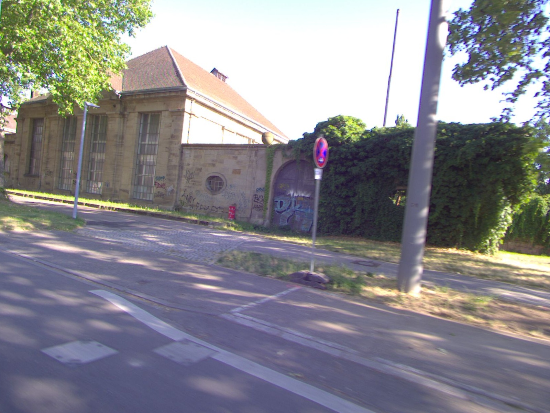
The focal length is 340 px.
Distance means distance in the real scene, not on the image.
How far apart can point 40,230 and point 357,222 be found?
13.0 m

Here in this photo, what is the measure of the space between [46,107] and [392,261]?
106 feet

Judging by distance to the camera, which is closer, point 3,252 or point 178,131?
point 3,252

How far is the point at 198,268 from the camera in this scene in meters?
7.76

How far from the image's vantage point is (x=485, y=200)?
46.6 ft

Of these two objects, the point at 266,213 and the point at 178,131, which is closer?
the point at 266,213

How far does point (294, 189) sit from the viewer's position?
19.4 meters

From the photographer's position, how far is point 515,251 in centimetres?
2416

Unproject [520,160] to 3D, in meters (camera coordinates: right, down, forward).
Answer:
(9.79, -1.76, 13.69)

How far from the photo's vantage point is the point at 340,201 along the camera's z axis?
17.0m

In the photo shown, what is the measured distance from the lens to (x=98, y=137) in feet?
91.1

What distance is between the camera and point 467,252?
562 inches

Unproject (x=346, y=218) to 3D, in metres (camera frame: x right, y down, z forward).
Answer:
(3.57, 0.55, 16.98)

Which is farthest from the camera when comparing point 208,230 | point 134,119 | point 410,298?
point 134,119

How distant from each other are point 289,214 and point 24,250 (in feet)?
43.4

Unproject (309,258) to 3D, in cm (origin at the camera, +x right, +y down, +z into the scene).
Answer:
(104, 151, 1016)

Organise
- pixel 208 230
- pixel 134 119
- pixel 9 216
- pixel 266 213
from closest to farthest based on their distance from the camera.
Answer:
pixel 9 216 → pixel 208 230 → pixel 266 213 → pixel 134 119

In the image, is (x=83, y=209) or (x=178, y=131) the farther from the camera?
(x=178, y=131)

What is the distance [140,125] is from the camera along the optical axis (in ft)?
84.0

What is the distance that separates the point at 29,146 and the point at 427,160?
37.6 metres

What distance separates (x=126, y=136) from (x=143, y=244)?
1794cm

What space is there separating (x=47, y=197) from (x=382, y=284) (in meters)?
26.7

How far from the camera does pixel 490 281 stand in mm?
9099
